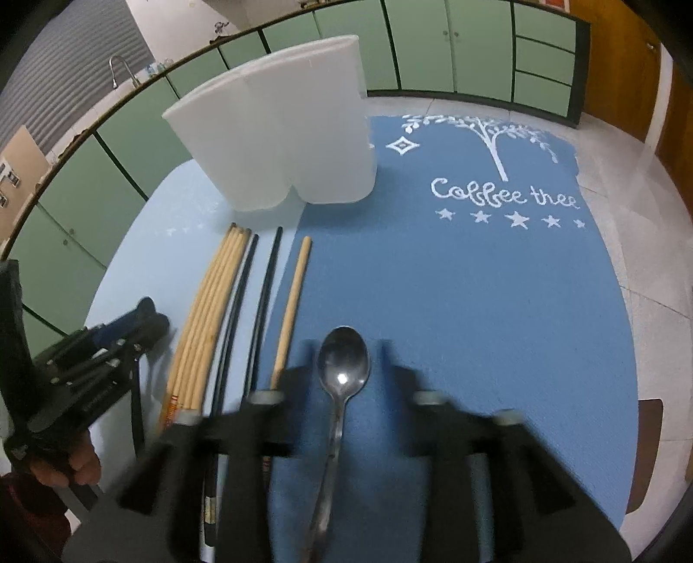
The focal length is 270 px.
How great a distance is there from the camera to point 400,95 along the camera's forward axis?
1429 mm

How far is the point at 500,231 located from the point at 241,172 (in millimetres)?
200

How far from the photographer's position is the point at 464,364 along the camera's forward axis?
12.5 centimetres

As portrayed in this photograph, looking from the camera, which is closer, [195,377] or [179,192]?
[195,377]

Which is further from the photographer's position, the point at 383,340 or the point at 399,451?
the point at 383,340

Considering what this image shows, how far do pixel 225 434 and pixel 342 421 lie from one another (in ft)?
0.227

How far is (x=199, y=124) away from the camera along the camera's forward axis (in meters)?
0.142

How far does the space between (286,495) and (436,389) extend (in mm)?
100

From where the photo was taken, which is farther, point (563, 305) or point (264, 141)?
point (264, 141)

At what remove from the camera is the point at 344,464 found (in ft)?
0.368

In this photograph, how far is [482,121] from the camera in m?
0.235

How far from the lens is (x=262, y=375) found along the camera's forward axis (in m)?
0.147

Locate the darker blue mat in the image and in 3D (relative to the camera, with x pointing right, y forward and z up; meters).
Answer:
(476, 303), at (0.074, 0.140, -0.012)

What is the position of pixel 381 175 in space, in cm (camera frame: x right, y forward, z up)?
(2.9, 21.3, 9.3)

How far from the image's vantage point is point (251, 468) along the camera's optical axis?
0.164 ft

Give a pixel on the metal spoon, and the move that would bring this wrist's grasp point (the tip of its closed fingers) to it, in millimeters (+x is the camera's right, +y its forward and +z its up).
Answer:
[344,364], offset (-3, 3, -5)

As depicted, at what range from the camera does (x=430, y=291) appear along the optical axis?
0.495ft

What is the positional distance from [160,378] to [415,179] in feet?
0.859

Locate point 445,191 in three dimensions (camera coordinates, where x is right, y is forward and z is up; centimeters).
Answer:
(7.6, 18.9, 7.2)
